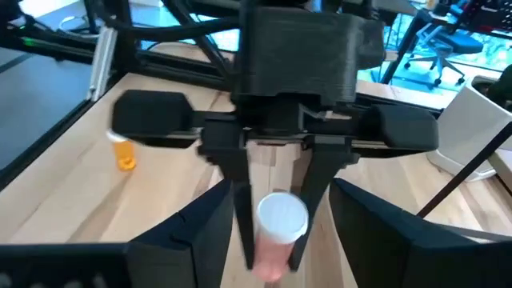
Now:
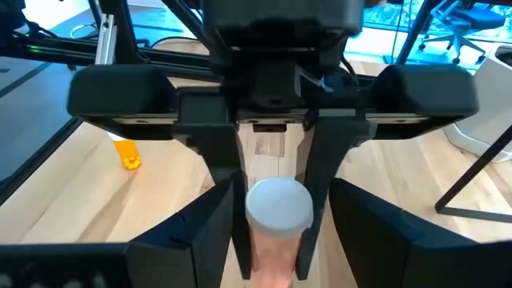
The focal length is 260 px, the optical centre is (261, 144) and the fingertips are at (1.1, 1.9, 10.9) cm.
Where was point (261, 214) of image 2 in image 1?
[267, 221]
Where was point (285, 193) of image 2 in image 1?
[287, 206]
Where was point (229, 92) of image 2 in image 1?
[244, 119]
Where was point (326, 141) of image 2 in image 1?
[320, 163]
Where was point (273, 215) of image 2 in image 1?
[276, 223]
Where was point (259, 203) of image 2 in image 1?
[266, 213]
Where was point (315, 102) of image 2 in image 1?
[313, 130]
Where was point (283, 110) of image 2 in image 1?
[286, 135]
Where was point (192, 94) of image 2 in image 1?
[213, 120]
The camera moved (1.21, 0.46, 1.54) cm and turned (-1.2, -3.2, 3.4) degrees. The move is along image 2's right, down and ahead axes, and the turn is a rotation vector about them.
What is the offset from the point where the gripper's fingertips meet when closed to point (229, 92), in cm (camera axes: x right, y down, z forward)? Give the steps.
Same point in image 1: (244, 119)
Lens distortion: small
Without the rotation = (244, 119) rotated by (1.2, 3.2, -3.4) degrees = (257, 114)
Disparity in x = 257 − 229 = 28 px
Pixels from centre = 257 − 261 = -4 px
Depth = (focal length × move right − pixels from centre × move ahead) / disparity = (260 × 1.21 − (-4) × 1.54) / 28 = (314.6 − (-6.16)) / 28 = 320.76 / 28 = 11.5 cm
Right of the camera = (x − centre x) × depth / focal length = (229 − 261) × 11.5 / 260 = -1.4 cm
Down from the camera = (y − centre y) × depth / focal length = (92 − 144) × 11.5 / 260 = -2.3 cm
Offset = (right, down, depth) − fingertips = (-1.4, -2.3, 11.5) − (1.1, 1.9, 10.9) = (-2.5, -4.2, 0.6) cm
Is that point where the fingertips would close? no
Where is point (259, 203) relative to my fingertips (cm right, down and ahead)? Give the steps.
Same point in image 1: (266, 213)
Lens distortion: small
Without the rotation = (266, 213) rotated by (1.2, 3.2, -3.4) degrees = (284, 207)
Disparity in x = 284 − 259 = 25 px
Pixels from centre = 284 − 261 = 23 px
Depth = (focal length × move right − pixels from centre × move ahead) / disparity = (260 × 1.21 − 23 × 1.54) / 25 = (314.6 − 35.42) / 25 = 279.18 / 25 = 11.2 cm
Right of the camera = (x − centre x) × depth / focal length = (259 − 261) × 11.2 / 260 = -0.1 cm
Down from the camera = (y − centre y) × depth / focal length = (203 − 144) × 11.2 / 260 = 2.5 cm
Offset = (right, down, depth) − fingertips = (-0.1, 2.5, 11.2) − (1.1, 1.9, 10.9) = (-1.2, 0.6, 0.3) cm
Is that point where the fingertips would close? yes
